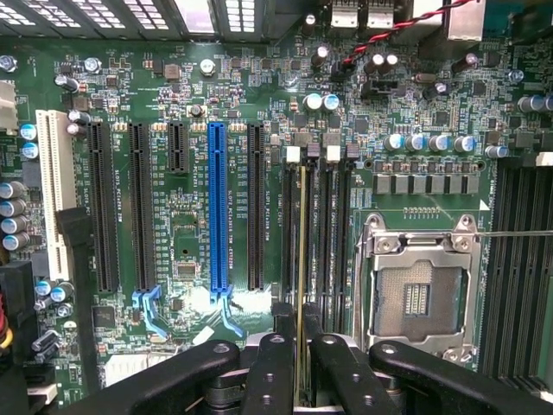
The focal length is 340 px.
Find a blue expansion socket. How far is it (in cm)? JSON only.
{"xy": [218, 207], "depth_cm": 18.6}
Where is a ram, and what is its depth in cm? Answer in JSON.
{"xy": [301, 251], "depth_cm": 19.1}
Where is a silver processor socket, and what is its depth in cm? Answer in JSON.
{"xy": [419, 290], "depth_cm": 20.3}
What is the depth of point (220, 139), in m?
0.180
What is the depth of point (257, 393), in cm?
7.8
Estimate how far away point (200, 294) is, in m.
0.197
